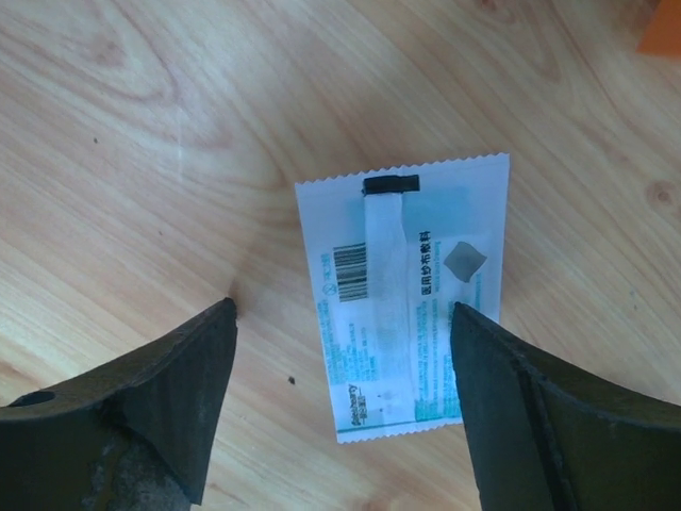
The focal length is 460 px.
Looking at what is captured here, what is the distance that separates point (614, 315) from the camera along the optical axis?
15.0cm

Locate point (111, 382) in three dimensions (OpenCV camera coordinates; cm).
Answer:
(-4.2, 2.3, 8.3)

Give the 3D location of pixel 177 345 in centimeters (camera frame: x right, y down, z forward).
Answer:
(-3.7, 2.0, 10.5)

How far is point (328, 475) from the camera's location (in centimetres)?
19.1

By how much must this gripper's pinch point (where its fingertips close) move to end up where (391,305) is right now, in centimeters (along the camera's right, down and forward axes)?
(1.6, -0.3, 0.2)

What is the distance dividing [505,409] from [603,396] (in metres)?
0.027

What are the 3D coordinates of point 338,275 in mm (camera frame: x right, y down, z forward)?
(0, 6, 146)

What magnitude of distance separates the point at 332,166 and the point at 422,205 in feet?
0.094

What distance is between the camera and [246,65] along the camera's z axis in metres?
0.119

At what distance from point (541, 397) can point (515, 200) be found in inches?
2.64

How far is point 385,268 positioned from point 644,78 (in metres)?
0.086

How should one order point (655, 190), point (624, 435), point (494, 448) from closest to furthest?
point (624, 435) < point (494, 448) < point (655, 190)

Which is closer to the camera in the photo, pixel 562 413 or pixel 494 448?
pixel 562 413

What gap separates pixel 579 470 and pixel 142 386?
74mm

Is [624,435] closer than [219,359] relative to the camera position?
Yes

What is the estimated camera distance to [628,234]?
137 mm

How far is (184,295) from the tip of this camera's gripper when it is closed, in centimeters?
5.2

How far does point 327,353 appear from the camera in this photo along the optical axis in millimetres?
161

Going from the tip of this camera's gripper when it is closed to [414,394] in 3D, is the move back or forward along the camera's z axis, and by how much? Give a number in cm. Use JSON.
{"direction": "forward", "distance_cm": 1.9}

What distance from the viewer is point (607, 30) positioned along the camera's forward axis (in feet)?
0.369

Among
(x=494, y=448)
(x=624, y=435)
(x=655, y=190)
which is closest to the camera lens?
(x=624, y=435)

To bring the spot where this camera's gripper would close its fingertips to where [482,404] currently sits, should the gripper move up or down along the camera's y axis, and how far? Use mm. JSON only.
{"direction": "down", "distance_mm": 19}

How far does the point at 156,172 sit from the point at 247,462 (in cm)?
12.4

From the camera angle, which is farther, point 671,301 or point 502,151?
point 671,301

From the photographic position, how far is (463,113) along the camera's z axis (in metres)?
0.123

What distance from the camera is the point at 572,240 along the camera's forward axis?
0.454 feet

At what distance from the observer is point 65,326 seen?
16.0cm
